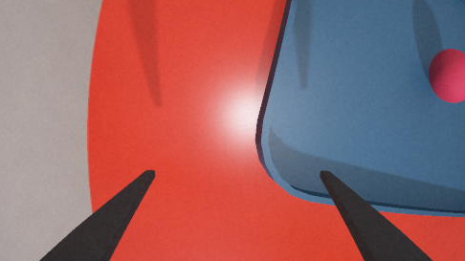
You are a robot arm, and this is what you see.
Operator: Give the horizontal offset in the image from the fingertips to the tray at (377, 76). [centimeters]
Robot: right 9.0
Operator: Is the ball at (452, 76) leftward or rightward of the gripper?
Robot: right
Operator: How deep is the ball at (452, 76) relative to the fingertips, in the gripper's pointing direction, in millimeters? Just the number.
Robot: 25
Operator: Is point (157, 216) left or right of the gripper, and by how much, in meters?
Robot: left 0.044
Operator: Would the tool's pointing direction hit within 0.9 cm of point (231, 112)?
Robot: no
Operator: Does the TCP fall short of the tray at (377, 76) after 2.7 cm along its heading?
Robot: yes
